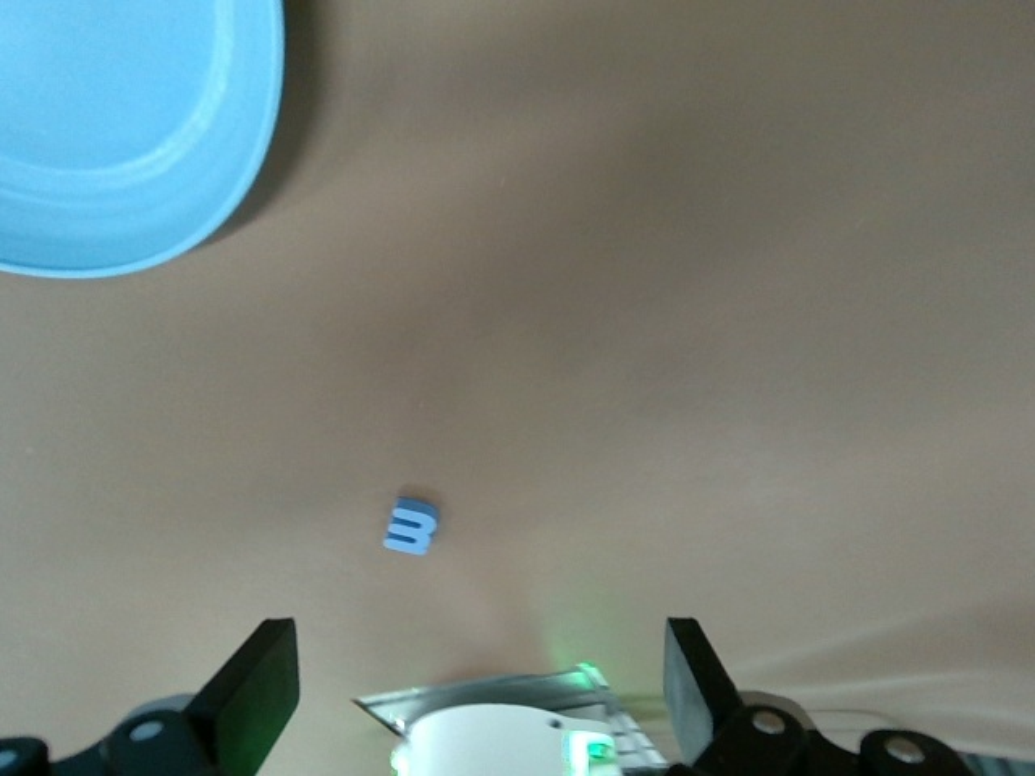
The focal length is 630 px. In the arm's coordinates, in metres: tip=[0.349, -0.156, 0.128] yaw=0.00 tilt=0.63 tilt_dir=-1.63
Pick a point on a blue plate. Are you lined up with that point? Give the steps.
Blue plate: pixel (138, 105)
Where the gripper would land if it went straight down: (507, 333)
Error right in the image ≈ -0.119 m
Error up in the image ≈ 0.094 m
Image right, in the arm's axes = (cos(yaw), sin(yaw)) = (cos(0.00), sin(0.00)) = (1.000, 0.000)
Image up, in the arm's axes = (-sin(yaw), cos(yaw)) = (0.000, 1.000)
Move = error right × image right + error up × image up = -0.119 × (1.000, 0.000) + 0.094 × (0.000, 1.000) = (-0.119, 0.094) m
Target = tip + move = (0.349, -0.156) + (-0.119, 0.094) = (0.230, -0.062) m
Length of the move = √((-0.119)² + 0.094²) = 0.152 m
Lined up (within 0.02 m)? 0.152 ≥ 0.02, so no
